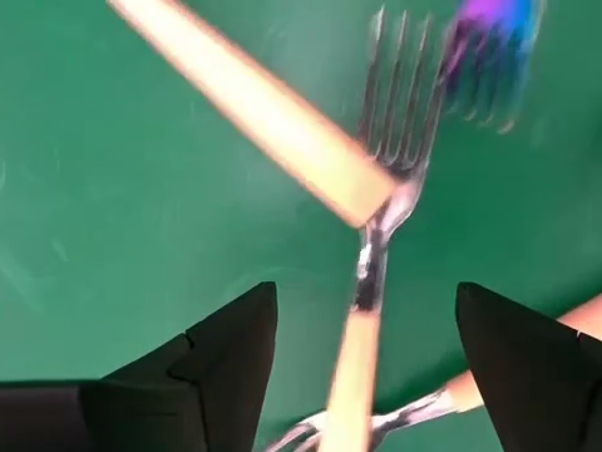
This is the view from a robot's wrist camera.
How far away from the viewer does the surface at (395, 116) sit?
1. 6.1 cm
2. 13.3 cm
2. 13.3 cm

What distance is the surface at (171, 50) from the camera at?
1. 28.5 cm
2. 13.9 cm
2. 13.9 cm

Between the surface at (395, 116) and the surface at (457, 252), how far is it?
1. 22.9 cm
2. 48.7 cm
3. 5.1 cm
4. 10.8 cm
3. 5.1 cm

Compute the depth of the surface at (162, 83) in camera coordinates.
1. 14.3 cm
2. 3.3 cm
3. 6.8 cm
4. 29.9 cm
1. 14.3 cm

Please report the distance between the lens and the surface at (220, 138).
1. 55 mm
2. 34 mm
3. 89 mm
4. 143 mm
4. 143 mm

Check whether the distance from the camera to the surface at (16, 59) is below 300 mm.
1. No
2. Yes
2. Yes

